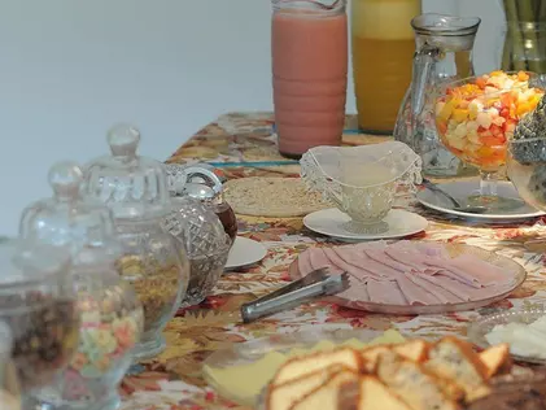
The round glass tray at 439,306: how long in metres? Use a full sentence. The object referred to as the round glass tray at 439,306 is roughly 0.29 meters long.
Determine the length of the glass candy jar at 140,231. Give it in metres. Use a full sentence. In the real world, the longest dimension of the glass candy jar at 140,231 is about 0.24 meters.
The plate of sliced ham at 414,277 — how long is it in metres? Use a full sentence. The longest visible dimension of the plate of sliced ham at 414,277 is 0.29 meters.
